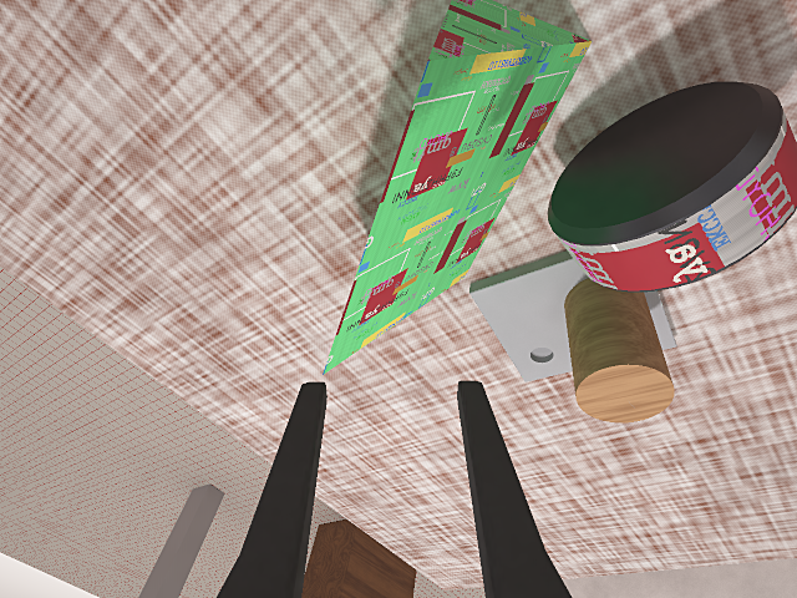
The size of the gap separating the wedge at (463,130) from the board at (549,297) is 0.6 centimeters.
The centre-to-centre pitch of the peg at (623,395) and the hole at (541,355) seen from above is 5.4 centimeters.
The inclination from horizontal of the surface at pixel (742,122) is 90°.
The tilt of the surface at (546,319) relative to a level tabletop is 0°.
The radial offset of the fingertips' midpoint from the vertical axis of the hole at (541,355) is 14.4 centimeters.
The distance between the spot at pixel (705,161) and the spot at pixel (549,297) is 12.9 centimeters.
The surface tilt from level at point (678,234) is 0°.
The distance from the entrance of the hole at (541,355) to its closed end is 0.5 centimeters.
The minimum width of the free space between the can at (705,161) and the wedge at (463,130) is 1.9 centimeters.
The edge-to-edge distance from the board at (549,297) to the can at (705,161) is 2.3 centimeters.
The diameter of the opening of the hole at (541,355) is 1.4 centimeters.
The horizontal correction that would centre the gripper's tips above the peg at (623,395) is 12.4 centimeters.
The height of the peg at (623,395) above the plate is 6.5 centimeters.
